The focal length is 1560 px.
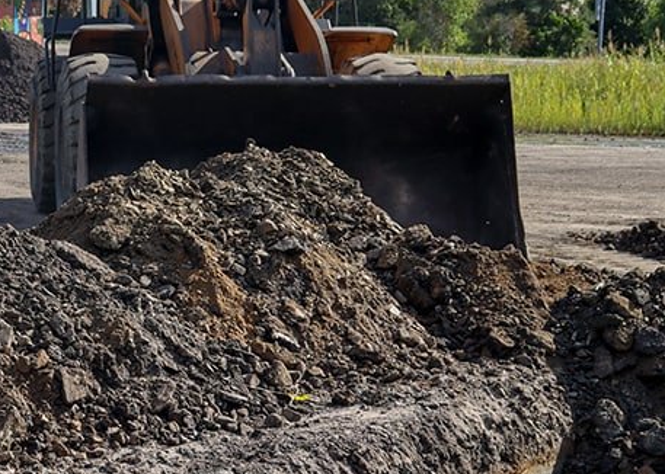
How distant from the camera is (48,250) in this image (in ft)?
20.8

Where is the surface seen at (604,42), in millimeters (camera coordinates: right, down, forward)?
(8168, -5870, 47748)

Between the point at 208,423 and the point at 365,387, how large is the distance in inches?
28.8

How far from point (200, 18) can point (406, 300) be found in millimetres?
4765

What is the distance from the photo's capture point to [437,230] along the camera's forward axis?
949cm

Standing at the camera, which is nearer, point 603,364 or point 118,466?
point 118,466

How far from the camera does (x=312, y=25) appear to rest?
1083 cm

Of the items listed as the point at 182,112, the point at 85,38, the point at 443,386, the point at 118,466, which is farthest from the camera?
the point at 85,38

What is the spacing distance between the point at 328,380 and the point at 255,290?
69 cm

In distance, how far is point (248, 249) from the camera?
6.96 metres

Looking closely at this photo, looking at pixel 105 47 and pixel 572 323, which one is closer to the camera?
pixel 572 323

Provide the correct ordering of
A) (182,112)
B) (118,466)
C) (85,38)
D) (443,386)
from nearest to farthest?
(118,466), (443,386), (182,112), (85,38)

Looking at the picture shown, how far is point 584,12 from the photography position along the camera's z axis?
53979 mm

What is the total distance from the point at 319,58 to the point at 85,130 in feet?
7.27

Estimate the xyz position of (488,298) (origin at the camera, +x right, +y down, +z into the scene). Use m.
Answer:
(0.67, 0.27, 6.88)

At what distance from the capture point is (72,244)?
21.8 feet

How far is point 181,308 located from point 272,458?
1.32 metres

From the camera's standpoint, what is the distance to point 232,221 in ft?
23.7

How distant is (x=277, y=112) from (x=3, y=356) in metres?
4.18

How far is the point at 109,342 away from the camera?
584cm

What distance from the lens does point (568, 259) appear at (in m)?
10.2

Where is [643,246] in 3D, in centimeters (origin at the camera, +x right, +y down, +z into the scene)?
(206, 6, 1061)
